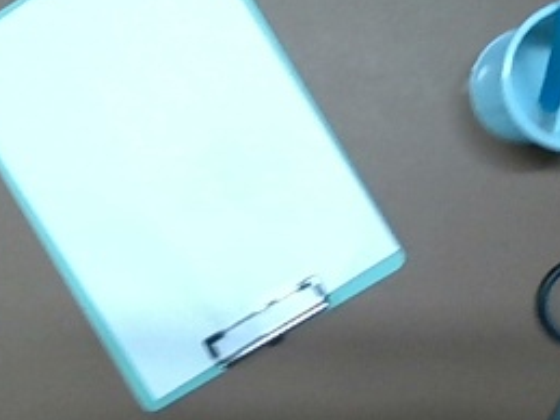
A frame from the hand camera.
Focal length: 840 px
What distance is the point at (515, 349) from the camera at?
Roughly 61.1 cm
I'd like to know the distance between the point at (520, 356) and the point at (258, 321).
Roughly 19.1 cm
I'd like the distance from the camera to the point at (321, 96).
Roughly 60.5 cm
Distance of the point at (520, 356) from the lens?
Roughly 61.1 cm
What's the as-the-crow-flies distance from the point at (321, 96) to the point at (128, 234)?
Roughly 17.2 cm
